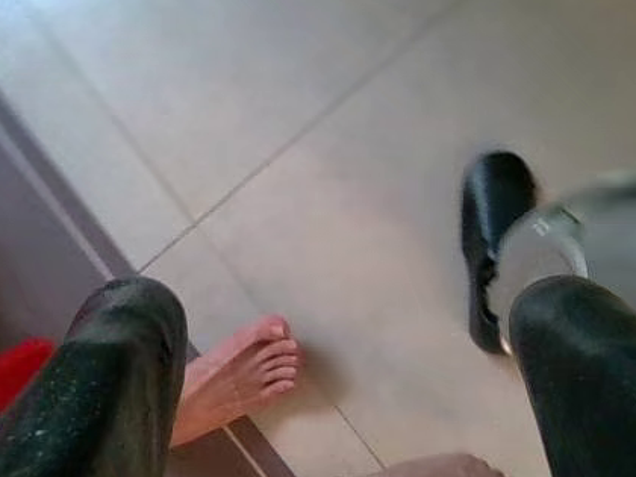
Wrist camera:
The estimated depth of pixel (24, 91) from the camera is six hundred eighty-nine millimetres.
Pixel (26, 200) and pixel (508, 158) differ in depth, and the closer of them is pixel (508, 158).
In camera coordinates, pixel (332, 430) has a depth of six hundred fifty-nine millimetres.
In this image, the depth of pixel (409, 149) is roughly six hundred twenty-nine millimetres.
